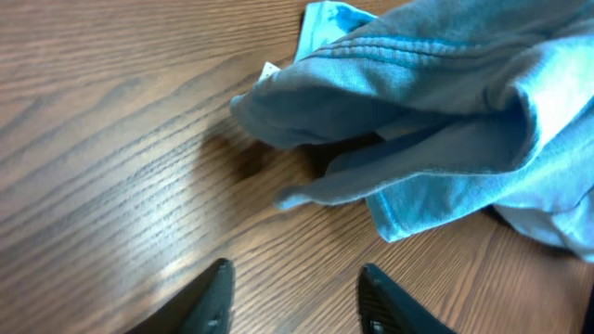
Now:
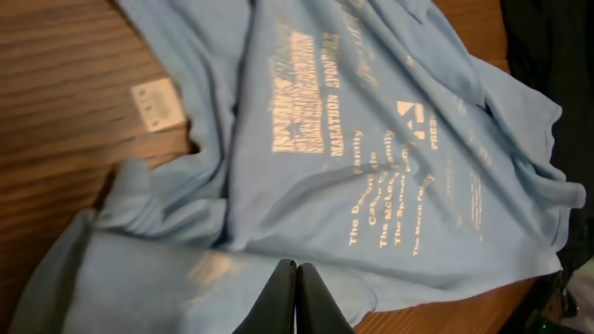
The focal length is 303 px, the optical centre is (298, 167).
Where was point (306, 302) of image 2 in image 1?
on the gripper
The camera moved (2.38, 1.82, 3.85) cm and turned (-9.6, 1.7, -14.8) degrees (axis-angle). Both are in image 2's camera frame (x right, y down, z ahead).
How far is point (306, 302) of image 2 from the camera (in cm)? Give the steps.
Match in image 1: it moves with the camera, so can't triangulate
Depth by eye ≈ 6.5 cm
